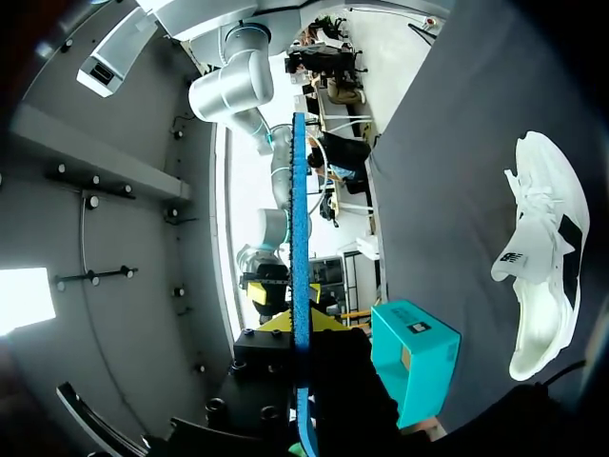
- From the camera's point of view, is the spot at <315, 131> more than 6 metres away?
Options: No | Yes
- No
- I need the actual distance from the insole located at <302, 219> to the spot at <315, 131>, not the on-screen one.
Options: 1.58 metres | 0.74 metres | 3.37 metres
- 3.37 metres
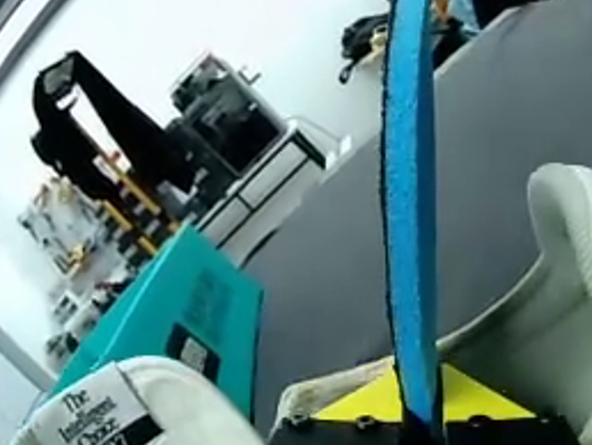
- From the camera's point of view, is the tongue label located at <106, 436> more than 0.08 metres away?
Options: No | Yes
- Yes
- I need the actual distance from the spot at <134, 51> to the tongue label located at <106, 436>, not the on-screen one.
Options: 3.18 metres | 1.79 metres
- 3.18 metres
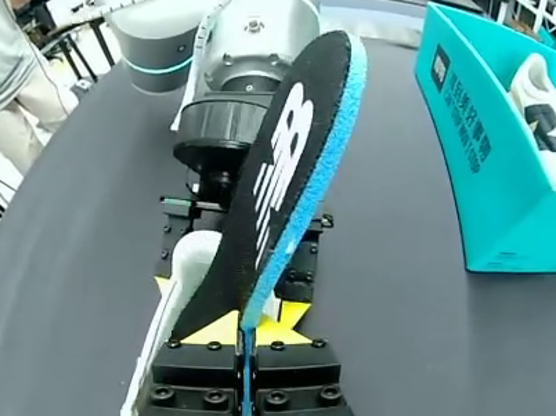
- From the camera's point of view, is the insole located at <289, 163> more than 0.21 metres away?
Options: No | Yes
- No
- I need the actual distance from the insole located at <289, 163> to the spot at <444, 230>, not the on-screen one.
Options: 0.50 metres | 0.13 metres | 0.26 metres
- 0.26 metres
